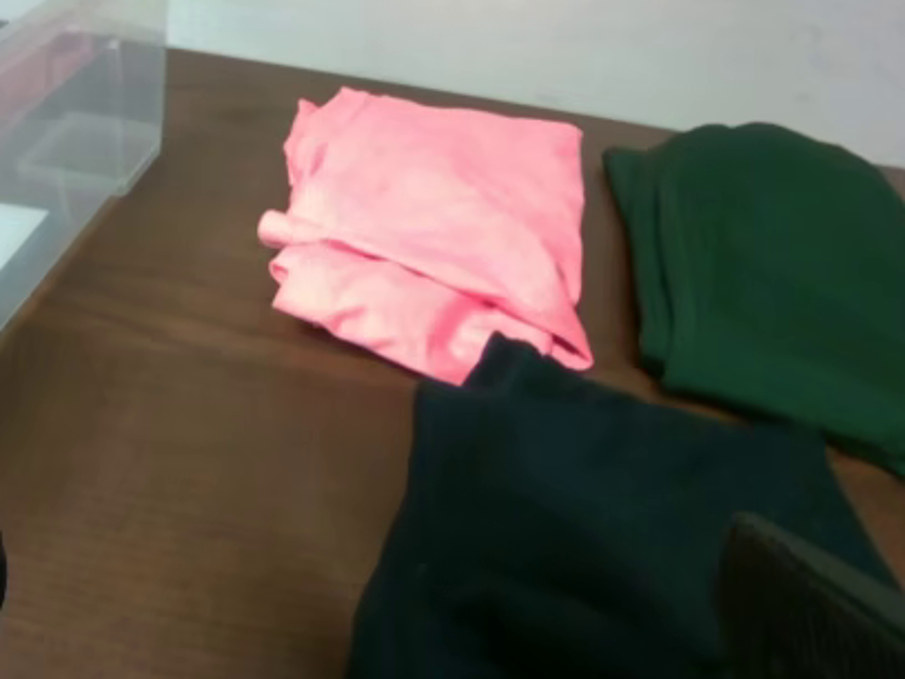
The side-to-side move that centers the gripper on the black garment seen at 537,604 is 6 cm right.
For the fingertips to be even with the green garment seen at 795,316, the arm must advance 24 cm.
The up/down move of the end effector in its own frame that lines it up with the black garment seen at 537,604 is 11 cm down.
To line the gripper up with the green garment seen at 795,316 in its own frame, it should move 21 cm right and 8 cm down.
